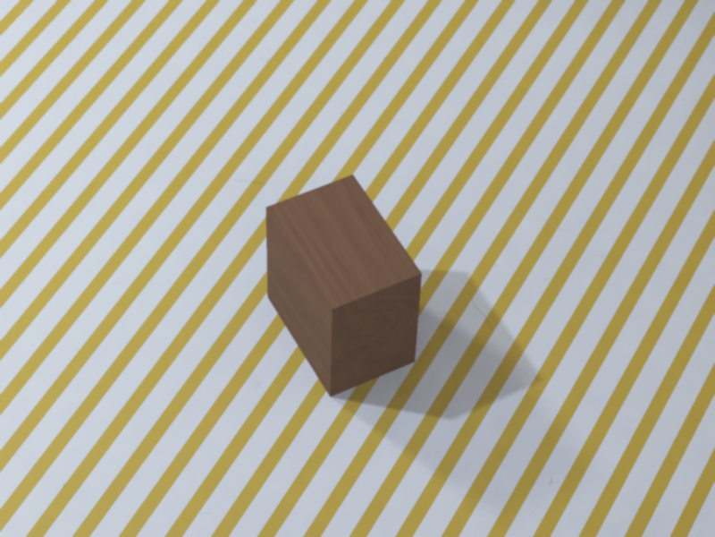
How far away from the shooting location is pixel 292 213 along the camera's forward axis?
0.56m

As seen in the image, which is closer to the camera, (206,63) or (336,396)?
(336,396)

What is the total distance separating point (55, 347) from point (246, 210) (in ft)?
0.26

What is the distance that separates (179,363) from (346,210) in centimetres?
7.0

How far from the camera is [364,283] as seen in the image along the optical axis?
0.55 metres

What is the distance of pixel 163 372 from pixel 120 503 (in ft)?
0.15

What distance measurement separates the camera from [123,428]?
56.7 centimetres

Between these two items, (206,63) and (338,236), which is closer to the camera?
(338,236)

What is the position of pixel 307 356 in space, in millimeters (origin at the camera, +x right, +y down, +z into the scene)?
(-15, 26, 582)

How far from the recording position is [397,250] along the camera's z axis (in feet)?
1.83

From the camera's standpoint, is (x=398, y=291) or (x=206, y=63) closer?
(x=398, y=291)

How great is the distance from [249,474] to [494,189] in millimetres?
134

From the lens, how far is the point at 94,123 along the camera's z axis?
644 millimetres

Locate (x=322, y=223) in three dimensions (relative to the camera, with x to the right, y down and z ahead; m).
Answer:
(-0.010, -0.013, 0.563)

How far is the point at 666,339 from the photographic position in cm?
59.2

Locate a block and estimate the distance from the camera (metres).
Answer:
[342,284], 0.549 metres

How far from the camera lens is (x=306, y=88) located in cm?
65.6

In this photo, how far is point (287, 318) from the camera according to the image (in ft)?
1.93
